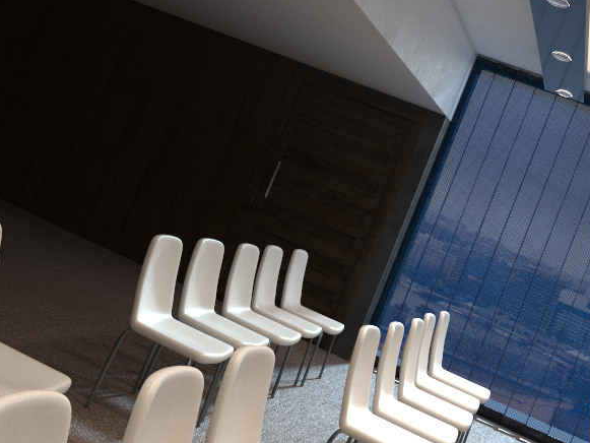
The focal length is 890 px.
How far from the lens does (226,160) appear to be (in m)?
8.87

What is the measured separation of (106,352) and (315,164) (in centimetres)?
357

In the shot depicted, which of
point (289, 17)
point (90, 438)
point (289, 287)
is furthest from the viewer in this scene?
point (289, 287)

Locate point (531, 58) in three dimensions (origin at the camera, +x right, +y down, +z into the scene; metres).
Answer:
(2.08, -1.43, 7.64)

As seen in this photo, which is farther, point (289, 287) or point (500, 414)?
point (500, 414)

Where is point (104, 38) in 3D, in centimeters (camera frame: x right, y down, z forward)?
(-200, -193, 938)

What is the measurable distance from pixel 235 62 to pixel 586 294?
4.05 m

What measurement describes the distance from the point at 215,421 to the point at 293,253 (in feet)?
13.7

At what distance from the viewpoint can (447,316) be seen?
682 centimetres

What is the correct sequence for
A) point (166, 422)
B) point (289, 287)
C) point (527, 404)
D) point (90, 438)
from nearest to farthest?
1. point (166, 422)
2. point (90, 438)
3. point (289, 287)
4. point (527, 404)

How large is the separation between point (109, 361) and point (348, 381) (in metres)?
1.21

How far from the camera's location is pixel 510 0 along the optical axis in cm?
613

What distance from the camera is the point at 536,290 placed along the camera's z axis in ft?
26.6

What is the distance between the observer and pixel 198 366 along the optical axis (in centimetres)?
615

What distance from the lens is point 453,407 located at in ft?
18.4

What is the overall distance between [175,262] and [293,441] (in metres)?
1.31

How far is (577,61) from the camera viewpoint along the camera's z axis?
6.09 m

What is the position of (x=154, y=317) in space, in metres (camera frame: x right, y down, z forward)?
(-0.73, 0.50, 4.81)

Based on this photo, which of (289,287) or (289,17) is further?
(289,287)

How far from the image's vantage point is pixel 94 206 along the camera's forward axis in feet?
30.4

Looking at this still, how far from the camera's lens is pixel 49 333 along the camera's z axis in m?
5.54

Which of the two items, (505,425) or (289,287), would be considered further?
(505,425)

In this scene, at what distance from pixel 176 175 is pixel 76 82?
60.9 inches
